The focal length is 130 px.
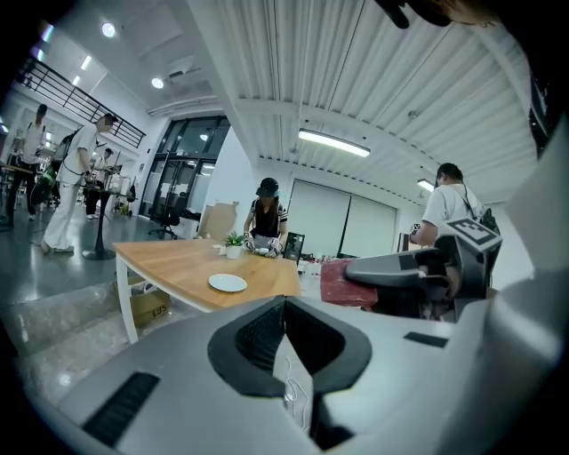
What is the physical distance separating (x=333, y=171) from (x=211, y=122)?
4.91 m

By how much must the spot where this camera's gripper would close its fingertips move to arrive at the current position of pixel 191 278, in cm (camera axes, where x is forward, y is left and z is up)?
(35.5, 38.5, -14.8)

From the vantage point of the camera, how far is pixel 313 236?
12.089 ft

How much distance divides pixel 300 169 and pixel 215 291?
371.5 cm

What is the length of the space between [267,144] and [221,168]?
163.9 cm

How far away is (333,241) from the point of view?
3.68 meters

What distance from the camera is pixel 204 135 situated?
12.977 feet

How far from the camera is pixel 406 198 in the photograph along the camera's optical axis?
11.487ft

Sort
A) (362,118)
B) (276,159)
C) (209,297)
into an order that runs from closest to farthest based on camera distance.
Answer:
1. (209,297)
2. (362,118)
3. (276,159)

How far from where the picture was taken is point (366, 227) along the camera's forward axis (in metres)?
3.66

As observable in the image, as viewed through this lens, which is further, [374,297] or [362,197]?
[362,197]

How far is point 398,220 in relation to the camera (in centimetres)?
355.9

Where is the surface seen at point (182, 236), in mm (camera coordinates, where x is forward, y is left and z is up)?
(2991, 2628, -199)

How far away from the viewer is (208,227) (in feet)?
10.98

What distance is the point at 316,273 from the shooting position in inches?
122.98

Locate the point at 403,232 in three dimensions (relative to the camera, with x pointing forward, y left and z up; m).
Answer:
(3.527, -3.833, -0.105)

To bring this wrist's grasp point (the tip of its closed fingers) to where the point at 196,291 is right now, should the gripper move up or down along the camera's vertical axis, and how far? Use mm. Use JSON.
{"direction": "down", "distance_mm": 162}

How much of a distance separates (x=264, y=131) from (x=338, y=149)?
1.55 m

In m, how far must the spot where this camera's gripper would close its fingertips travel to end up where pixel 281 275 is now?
0.75

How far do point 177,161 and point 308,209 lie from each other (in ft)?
16.57

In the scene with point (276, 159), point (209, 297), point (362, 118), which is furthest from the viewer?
point (276, 159)

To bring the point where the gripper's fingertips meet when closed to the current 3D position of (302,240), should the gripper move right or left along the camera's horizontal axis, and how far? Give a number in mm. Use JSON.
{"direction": "right", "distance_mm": 405}

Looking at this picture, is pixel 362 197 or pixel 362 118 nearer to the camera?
pixel 362 118

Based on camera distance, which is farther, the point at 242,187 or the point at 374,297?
the point at 242,187

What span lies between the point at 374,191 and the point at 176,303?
5.01 meters

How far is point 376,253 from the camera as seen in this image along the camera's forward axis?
3.63m

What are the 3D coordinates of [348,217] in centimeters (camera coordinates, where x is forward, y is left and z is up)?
(367.0, -183.4, 34.4)
